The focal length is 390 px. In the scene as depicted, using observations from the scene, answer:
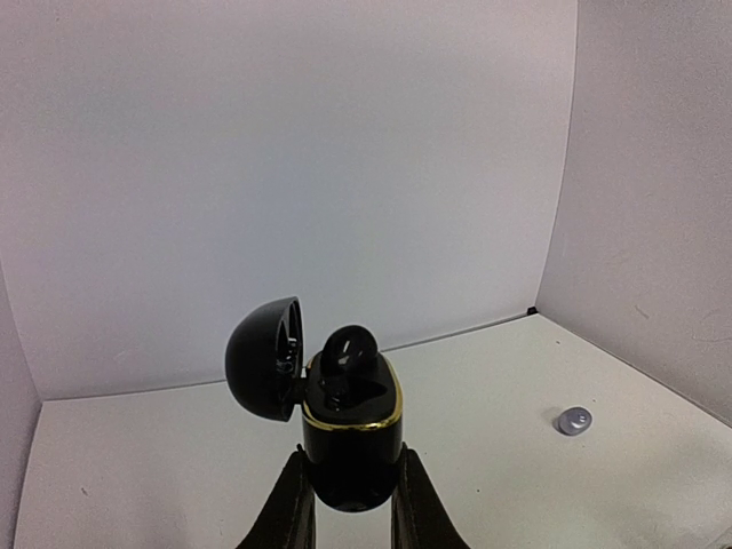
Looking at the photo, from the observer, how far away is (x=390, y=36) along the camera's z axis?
545 millimetres

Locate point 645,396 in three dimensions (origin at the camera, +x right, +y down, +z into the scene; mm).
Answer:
(580, 257, 598)

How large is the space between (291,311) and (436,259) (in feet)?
2.210

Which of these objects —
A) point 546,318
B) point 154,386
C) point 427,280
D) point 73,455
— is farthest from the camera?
point 546,318

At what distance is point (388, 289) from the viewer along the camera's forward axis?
0.724m

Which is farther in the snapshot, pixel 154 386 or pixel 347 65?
pixel 154 386

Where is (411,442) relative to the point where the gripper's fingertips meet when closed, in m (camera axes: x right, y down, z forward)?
(0.079, 0.195, 0.417)

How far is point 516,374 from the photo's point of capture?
684 millimetres

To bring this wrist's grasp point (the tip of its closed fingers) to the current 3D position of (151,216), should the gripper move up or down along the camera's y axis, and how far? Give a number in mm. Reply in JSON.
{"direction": "up", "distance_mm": 123}

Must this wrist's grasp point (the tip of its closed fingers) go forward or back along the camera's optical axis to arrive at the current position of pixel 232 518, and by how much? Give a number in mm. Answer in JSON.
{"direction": "forward", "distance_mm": 265}

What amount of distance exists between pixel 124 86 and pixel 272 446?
20.40 inches

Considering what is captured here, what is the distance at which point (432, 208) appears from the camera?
70.7cm

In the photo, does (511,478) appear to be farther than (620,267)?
No

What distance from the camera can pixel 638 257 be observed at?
72.2 cm

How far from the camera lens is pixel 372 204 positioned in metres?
0.644

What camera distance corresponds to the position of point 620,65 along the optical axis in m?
0.667

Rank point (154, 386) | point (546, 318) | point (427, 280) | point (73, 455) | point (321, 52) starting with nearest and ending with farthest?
1. point (73, 455)
2. point (321, 52)
3. point (154, 386)
4. point (427, 280)
5. point (546, 318)

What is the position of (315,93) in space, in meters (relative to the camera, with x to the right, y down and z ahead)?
(-0.059, -0.256, 0.529)

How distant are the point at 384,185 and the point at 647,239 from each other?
611 millimetres

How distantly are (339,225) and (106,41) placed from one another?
1.476 feet

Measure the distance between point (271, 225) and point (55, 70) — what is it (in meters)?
0.393

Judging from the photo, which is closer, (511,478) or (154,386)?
(511,478)

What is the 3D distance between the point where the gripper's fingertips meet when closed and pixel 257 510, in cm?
37.7

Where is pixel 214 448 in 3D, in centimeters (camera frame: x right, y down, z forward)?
(-18.9, 24.2, 45.7)

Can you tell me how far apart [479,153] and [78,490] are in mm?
855

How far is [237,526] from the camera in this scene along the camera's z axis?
13.71 inches

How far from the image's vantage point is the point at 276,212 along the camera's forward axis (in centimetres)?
56.9
